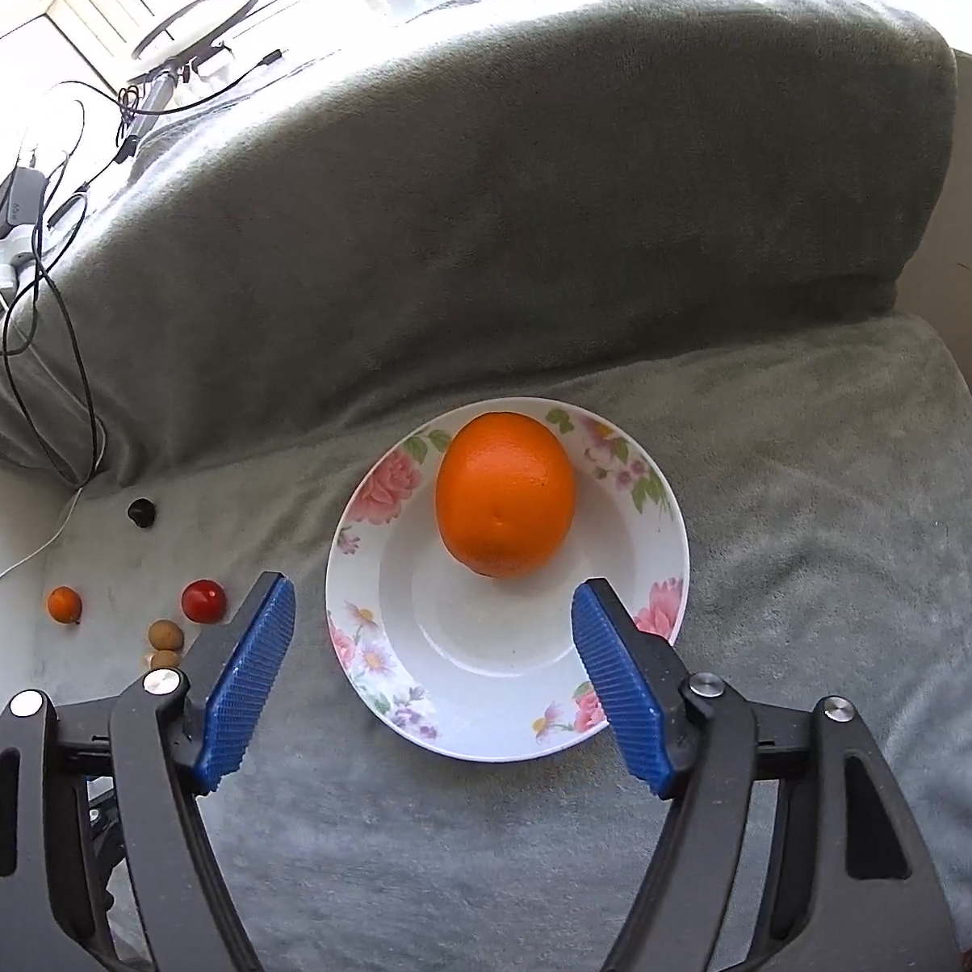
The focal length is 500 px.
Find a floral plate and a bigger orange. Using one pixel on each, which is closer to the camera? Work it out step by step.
Floral plate: at (464, 661), depth ≈ 23.4 cm
Bigger orange: at (504, 487), depth ≈ 20.5 cm
Compare the depths: 20.5 < 23.4
Closer: bigger orange
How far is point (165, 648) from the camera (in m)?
0.308
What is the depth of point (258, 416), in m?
0.372
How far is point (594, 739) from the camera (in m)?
0.197
